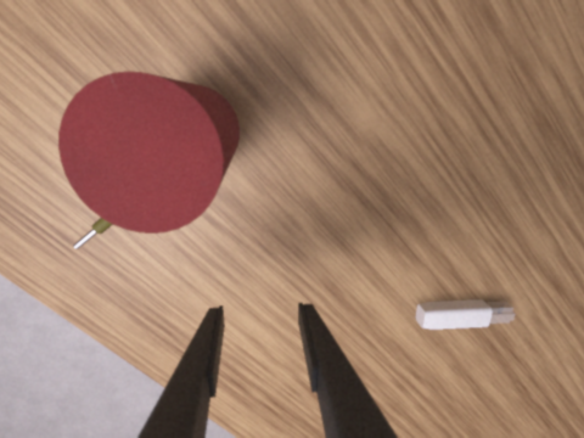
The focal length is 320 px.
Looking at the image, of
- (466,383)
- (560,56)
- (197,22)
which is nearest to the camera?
(197,22)

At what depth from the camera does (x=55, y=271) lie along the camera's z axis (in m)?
0.18

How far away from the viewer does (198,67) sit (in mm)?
150

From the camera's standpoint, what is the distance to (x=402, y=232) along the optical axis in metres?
0.19

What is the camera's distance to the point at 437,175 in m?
0.18

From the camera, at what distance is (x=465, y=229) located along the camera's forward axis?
19.6 centimetres

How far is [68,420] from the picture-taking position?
1.17 m

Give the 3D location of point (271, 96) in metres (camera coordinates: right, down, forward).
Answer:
(-0.010, -0.061, 0.158)

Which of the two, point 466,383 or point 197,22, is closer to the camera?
point 197,22

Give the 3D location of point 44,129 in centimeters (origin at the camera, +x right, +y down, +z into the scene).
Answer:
(-12.6, -4.6, 15.2)

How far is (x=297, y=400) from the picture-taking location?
0.23 meters

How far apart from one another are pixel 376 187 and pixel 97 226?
6.11 inches

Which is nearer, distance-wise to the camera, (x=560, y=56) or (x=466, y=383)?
(x=560, y=56)

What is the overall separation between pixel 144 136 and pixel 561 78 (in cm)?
20.1

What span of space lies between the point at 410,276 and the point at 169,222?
16.1 centimetres

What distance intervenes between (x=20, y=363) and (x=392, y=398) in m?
1.37

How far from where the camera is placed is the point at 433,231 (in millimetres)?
194

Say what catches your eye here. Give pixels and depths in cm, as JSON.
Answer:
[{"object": "plug", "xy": [462, 314], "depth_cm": 20.3}, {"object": "cylinder", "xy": [147, 149], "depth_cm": 8.4}]
